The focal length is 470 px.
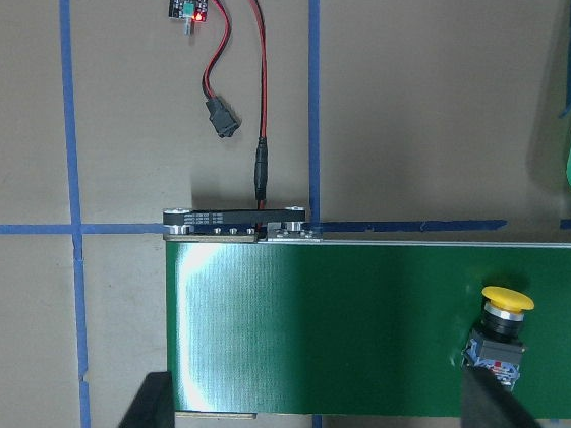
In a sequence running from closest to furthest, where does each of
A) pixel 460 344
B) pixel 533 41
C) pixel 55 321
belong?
pixel 460 344 < pixel 533 41 < pixel 55 321

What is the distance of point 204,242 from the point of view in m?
0.395

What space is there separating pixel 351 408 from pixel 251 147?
0.252 meters

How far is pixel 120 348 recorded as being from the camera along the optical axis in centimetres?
47.9

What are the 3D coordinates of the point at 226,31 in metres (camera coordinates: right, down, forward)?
(-0.056, -0.173, 0.443)

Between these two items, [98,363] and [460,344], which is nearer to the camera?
[460,344]

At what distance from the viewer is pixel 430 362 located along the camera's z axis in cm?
40.1

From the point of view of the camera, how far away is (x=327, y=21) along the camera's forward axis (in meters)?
0.444

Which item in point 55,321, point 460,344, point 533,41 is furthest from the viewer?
point 55,321

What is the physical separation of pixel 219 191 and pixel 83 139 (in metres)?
0.142

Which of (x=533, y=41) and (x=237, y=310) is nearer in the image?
(x=237, y=310)

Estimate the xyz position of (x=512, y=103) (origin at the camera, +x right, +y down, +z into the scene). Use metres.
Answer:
(0.215, -0.105, 0.450)

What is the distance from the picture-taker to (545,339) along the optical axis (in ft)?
1.308

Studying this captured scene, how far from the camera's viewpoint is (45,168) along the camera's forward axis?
0.462m

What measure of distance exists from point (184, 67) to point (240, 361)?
0.909 ft

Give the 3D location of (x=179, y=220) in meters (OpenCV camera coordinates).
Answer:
(-0.089, 0.005, 0.394)

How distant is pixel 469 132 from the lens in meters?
0.453

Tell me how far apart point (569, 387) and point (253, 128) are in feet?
1.175

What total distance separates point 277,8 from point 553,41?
26.0 centimetres

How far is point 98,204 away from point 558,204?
1.470 feet

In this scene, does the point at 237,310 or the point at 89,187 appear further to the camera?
the point at 89,187

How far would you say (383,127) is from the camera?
1.488ft

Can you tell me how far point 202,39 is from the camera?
44.7 centimetres
